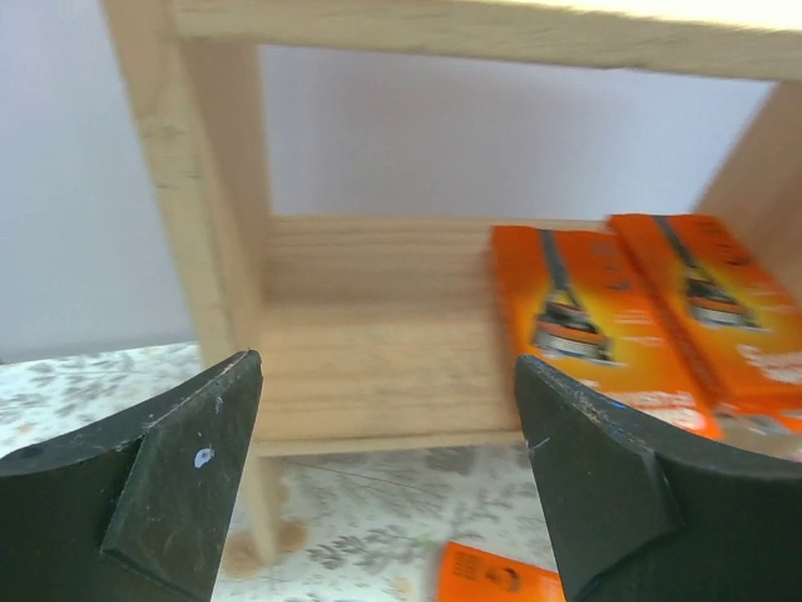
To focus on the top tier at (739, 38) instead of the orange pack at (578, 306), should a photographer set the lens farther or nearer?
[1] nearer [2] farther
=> 1
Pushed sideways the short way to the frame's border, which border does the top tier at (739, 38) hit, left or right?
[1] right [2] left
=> 1
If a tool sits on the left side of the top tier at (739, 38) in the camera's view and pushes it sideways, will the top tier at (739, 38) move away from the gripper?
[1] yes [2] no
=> 1
